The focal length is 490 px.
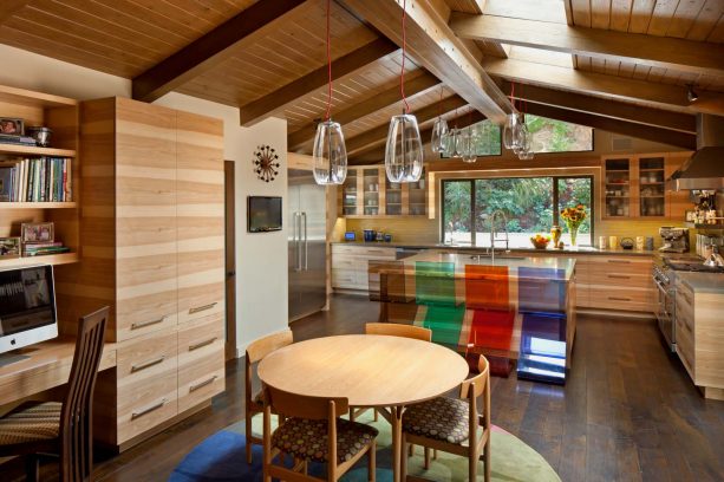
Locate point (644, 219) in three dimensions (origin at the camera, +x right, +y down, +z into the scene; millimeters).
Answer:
(4074, -315, 7035)

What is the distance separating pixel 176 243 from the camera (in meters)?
3.54

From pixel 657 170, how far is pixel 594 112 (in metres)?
1.64

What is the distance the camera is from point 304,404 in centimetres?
209

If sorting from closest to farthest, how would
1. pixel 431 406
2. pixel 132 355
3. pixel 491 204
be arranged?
pixel 431 406 < pixel 132 355 < pixel 491 204

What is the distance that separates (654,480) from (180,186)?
3568 mm

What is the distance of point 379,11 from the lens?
3188 mm

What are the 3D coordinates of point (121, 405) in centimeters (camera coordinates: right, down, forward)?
(-154, 106, 312)

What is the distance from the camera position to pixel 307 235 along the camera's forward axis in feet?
22.2

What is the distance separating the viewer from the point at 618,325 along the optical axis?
6.47 meters

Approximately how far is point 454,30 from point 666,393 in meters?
3.48

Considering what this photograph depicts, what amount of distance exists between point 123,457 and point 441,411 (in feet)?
6.70

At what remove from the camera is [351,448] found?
229 cm

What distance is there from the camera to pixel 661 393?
13.4 feet

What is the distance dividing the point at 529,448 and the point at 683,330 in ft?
7.58

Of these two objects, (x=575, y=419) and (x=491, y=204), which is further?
(x=491, y=204)

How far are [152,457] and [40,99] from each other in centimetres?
234

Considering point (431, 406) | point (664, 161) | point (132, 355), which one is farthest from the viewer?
point (664, 161)

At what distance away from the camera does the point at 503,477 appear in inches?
111

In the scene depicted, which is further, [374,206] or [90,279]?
[374,206]

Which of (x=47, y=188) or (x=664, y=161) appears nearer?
(x=47, y=188)

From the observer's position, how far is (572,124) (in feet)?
25.1

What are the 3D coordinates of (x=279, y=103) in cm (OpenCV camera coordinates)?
(-84, -140, 497)
